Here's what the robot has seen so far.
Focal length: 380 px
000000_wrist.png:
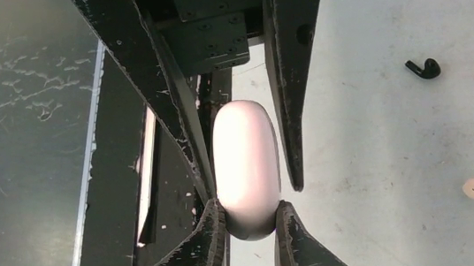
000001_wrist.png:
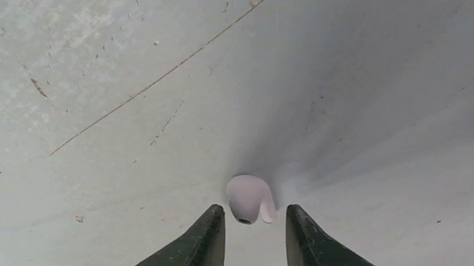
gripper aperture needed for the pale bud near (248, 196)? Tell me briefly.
Around 0.018 m across.
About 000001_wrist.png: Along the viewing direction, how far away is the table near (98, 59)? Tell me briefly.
Looks like 0.107 m.
